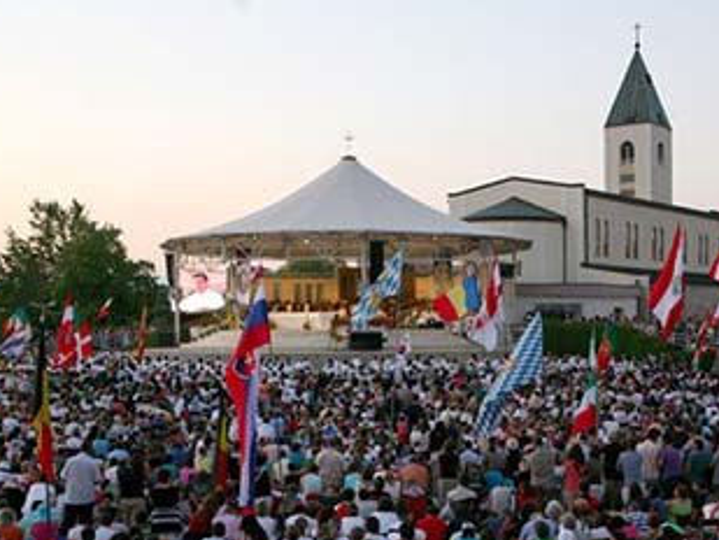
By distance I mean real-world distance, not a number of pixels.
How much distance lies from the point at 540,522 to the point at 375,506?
1.95m

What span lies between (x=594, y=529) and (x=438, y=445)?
519 cm

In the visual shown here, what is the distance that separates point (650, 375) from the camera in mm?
25556

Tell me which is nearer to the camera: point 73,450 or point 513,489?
point 513,489

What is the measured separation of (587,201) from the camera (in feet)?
207

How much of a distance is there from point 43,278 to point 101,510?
69563 mm

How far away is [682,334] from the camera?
4381 cm

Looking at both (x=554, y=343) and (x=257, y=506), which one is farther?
(x=554, y=343)

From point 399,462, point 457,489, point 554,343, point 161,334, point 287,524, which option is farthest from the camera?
point 161,334

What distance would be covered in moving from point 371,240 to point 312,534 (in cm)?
3476

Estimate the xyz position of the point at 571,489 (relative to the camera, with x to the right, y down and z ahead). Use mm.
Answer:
(2216, 2307, 12160)

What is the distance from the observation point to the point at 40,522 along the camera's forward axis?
1052cm

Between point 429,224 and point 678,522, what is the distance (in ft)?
114

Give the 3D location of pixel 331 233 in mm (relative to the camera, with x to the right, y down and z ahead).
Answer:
(-985, -1292, 43296)

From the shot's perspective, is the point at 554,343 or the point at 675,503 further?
the point at 554,343

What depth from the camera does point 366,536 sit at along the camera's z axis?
926 centimetres

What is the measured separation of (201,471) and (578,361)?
18.7 metres

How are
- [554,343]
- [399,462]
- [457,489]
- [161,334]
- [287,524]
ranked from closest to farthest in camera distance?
[287,524] → [457,489] → [399,462] → [554,343] → [161,334]

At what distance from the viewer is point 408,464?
1238 centimetres

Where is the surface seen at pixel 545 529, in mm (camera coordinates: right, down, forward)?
(1478, 2068, 9235)

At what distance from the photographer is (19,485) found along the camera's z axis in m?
12.6

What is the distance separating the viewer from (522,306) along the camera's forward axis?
58.9m

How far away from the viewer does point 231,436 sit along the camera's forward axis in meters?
15.1
